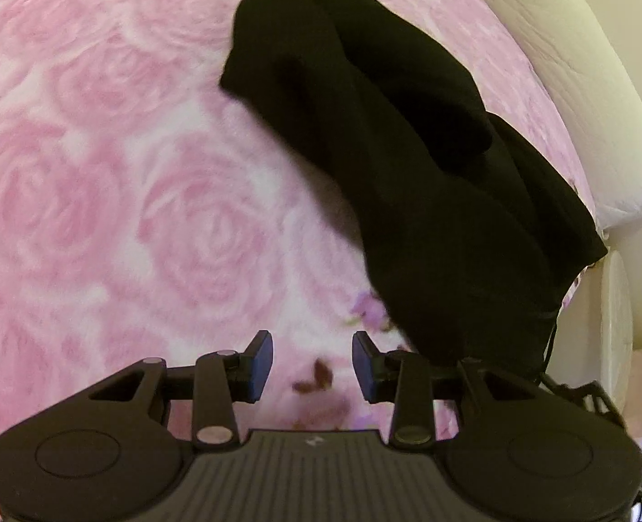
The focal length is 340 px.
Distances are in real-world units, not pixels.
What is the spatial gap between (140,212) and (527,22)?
96.3 cm

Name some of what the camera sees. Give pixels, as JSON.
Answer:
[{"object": "garment", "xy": [411, 171]}]

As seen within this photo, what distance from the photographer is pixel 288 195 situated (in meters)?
0.23

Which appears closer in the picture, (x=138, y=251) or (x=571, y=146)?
(x=138, y=251)

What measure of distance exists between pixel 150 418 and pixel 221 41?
28.3cm

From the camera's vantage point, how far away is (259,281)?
20.0 cm

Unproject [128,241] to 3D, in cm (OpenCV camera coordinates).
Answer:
(-11.3, -1.1, 17.3)

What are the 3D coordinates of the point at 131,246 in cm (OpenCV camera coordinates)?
(-11.0, -0.8, 17.3)

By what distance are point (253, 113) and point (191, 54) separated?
0.08 metres

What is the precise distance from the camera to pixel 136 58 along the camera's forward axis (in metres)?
0.20

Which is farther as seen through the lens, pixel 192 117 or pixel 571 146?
pixel 571 146

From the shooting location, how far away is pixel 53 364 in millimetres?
137

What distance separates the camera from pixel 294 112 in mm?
215

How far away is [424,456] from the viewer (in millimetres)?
53

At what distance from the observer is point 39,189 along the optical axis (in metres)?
0.15

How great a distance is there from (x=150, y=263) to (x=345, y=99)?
0.15m

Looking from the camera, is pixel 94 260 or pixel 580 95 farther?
pixel 580 95

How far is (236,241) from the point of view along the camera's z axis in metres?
0.20
